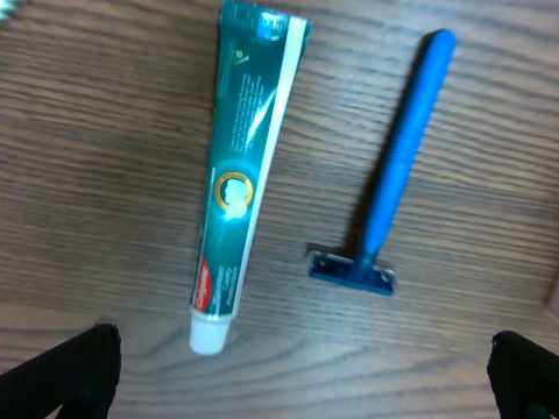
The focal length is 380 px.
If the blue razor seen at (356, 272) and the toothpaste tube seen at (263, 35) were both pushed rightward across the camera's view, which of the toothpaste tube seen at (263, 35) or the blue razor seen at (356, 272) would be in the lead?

the blue razor

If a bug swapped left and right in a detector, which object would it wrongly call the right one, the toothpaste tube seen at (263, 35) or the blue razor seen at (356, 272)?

the toothpaste tube

